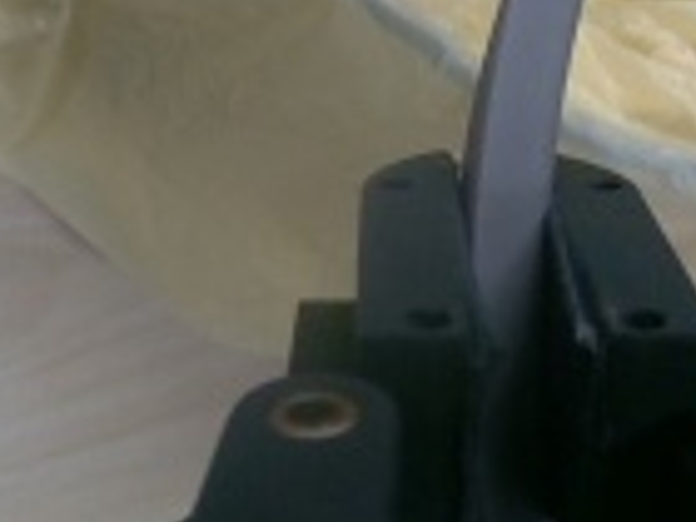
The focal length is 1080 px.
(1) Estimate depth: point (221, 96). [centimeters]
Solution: about 17.7 cm
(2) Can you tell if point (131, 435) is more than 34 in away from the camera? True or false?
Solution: false
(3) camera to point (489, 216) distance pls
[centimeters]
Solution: about 9.5 cm
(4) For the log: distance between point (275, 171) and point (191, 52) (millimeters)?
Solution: about 24 mm
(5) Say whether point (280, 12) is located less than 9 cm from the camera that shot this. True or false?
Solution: false
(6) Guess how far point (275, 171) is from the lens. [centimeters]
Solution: about 18.2 cm
